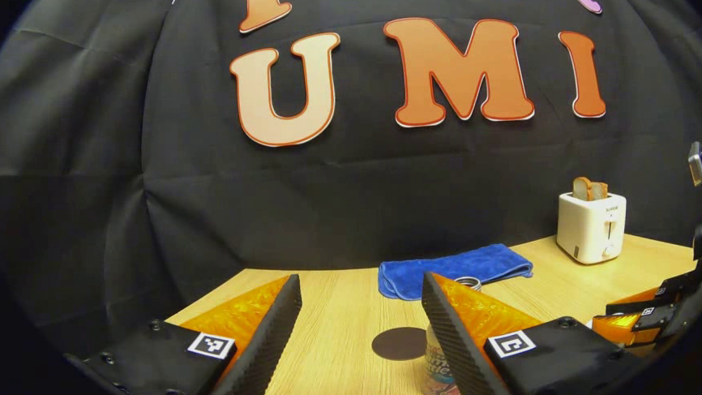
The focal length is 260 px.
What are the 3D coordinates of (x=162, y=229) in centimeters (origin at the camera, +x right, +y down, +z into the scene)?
(-57.6, 13.2, 63.8)

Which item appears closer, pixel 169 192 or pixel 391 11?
pixel 391 11

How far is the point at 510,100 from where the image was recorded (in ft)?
1.595

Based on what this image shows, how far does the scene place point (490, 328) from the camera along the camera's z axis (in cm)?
7.9

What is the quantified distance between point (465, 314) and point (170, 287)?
35.87 inches

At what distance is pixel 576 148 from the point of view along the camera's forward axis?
0.501 m

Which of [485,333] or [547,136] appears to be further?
[547,136]

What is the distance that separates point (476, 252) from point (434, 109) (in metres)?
0.405

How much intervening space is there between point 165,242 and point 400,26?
95.4 centimetres

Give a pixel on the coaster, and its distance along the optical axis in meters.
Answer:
[400,343], 0.329 meters

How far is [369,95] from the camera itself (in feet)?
1.751

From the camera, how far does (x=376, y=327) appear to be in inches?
15.39

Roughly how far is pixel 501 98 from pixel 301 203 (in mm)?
557

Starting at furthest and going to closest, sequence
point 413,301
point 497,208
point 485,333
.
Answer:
point 497,208 → point 413,301 → point 485,333

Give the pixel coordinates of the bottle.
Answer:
(438, 374)

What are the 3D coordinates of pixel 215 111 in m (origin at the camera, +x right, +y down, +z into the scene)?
(-0.368, -0.251, 0.591)

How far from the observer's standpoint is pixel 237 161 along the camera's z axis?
60.2 centimetres

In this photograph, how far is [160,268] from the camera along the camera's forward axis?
63.3cm

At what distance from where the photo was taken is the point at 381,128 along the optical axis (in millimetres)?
546
